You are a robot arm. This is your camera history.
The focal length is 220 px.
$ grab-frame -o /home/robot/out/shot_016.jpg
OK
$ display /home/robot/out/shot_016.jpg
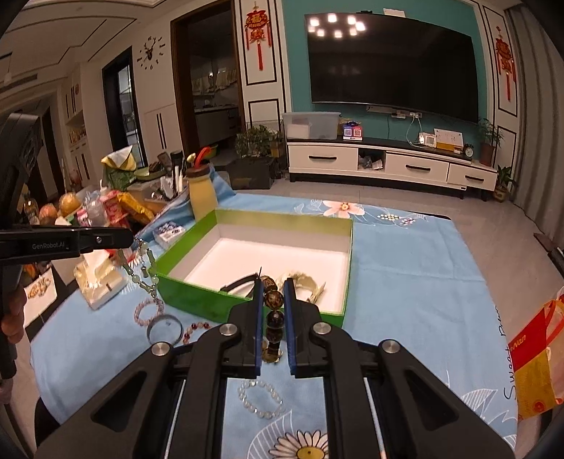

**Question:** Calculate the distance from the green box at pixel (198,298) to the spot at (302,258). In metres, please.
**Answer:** 0.20m

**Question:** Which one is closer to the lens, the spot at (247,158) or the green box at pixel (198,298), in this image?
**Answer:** The green box at pixel (198,298)

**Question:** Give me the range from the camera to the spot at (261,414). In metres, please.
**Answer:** 0.18m

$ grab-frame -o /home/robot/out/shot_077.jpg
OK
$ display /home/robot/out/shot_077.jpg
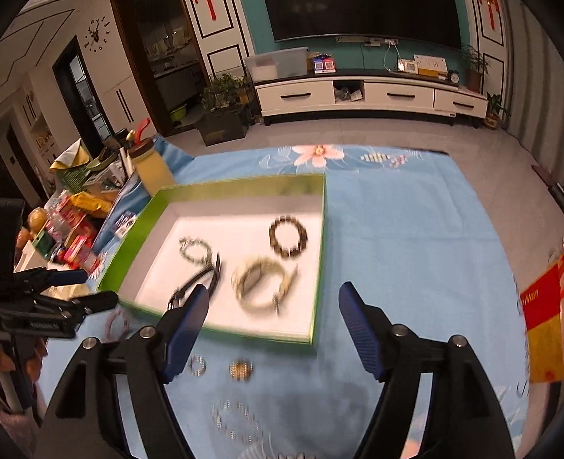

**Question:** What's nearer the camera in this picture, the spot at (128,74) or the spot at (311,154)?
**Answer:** The spot at (311,154)

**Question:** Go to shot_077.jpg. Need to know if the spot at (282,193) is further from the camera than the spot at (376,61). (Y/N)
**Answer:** N

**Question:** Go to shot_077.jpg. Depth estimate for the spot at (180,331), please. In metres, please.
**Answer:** 0.07m

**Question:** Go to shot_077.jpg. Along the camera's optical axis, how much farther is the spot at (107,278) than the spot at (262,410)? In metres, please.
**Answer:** 0.06m

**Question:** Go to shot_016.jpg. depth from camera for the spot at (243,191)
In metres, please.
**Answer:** 1.95m

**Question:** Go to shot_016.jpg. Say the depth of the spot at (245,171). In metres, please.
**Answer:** 1.89m

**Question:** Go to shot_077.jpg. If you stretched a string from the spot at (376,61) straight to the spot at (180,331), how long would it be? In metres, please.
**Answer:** 2.14m

